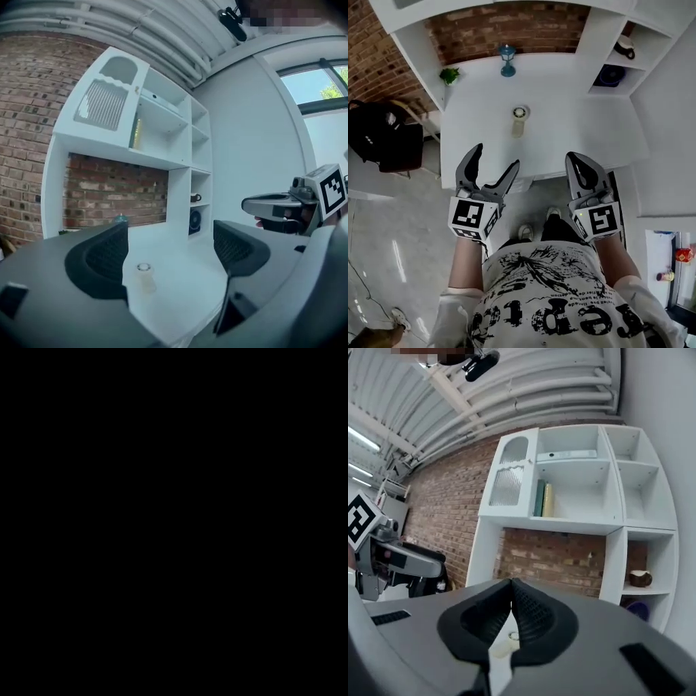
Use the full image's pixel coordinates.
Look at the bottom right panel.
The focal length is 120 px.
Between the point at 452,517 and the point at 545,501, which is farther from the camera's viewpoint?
the point at 452,517

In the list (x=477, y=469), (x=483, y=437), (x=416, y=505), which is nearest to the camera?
(x=477, y=469)

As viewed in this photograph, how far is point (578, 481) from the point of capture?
71.3 cm

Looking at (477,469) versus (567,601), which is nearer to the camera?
(567,601)

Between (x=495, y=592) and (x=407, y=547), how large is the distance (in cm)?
22.8

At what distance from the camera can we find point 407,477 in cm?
274.1

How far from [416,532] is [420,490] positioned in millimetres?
1020

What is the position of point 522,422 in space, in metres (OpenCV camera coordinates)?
(0.037, -1.323, 1.247)

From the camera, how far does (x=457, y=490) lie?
1.35m

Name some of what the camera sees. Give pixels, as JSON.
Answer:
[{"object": "fan", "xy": [508, 643]}]

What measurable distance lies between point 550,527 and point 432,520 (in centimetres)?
162.6

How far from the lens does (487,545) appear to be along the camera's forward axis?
0.74 meters

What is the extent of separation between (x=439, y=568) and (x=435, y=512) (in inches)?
67.49

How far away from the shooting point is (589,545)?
0.72 metres

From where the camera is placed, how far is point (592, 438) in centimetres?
66.7

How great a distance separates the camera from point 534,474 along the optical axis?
24.07 inches

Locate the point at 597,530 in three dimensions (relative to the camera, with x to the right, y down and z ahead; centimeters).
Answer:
(38.5, 4.3, 54.1)

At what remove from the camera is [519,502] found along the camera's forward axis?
0.57 meters
